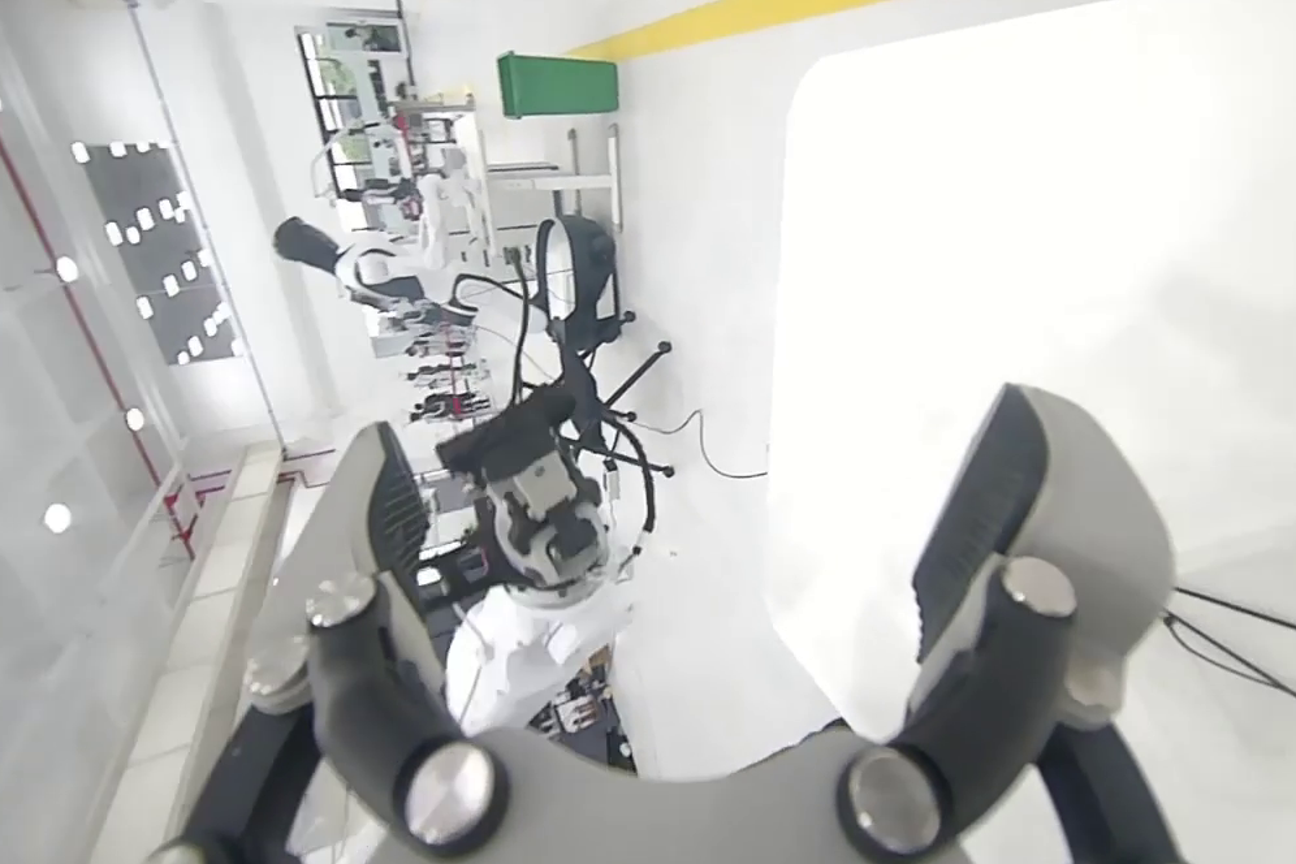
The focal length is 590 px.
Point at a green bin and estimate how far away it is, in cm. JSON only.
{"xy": [531, 83], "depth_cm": 236.8}
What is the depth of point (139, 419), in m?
6.401
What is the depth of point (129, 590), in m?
5.732
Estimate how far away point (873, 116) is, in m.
0.406
